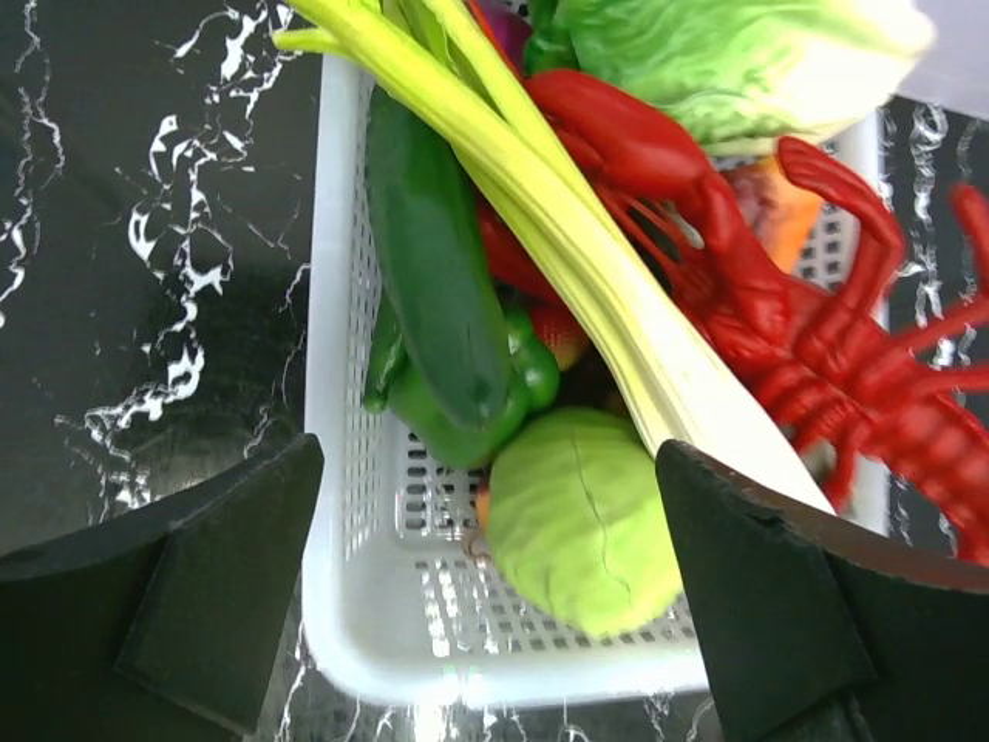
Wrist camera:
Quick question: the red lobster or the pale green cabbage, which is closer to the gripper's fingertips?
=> The pale green cabbage
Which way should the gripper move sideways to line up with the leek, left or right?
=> Right
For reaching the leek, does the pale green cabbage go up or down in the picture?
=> Up
